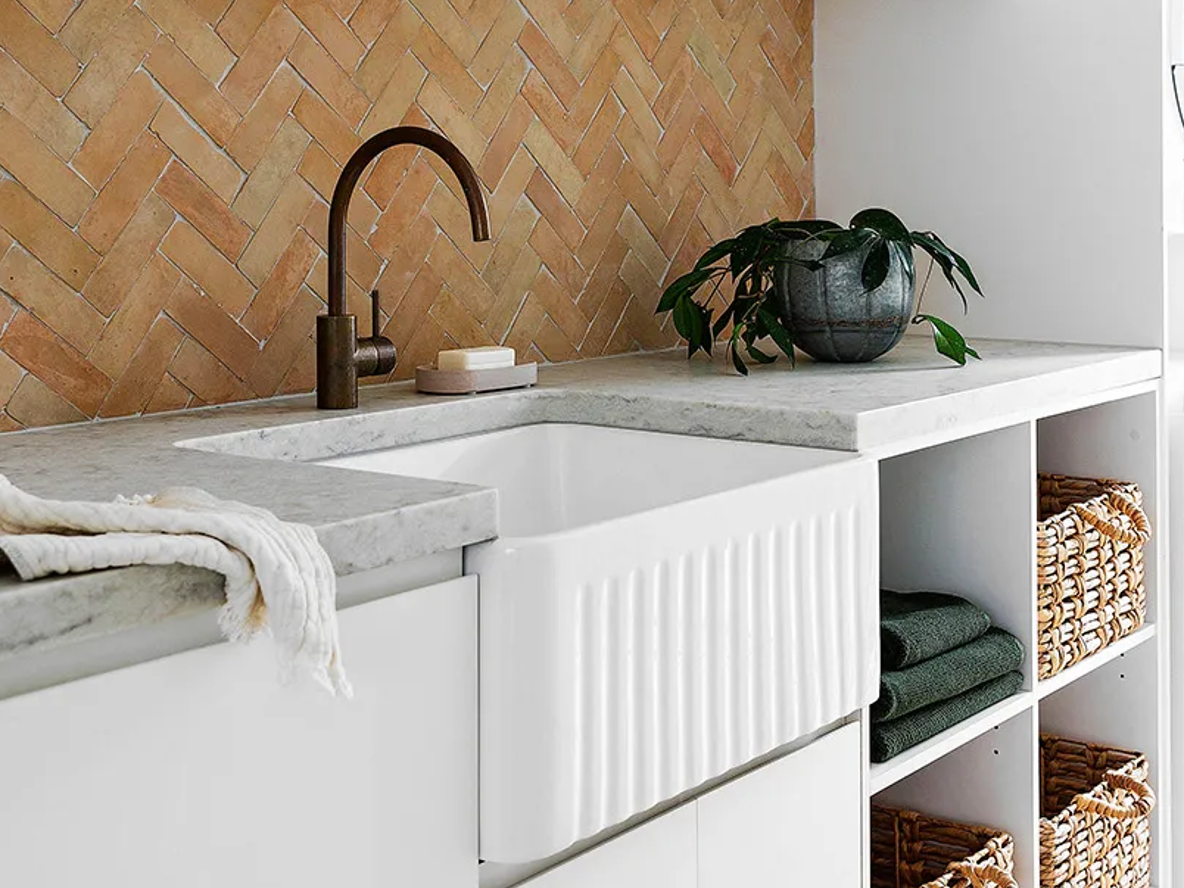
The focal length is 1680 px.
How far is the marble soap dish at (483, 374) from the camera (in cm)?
203.7
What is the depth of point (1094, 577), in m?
2.41
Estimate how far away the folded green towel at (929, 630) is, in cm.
203.3
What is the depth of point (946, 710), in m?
1.99
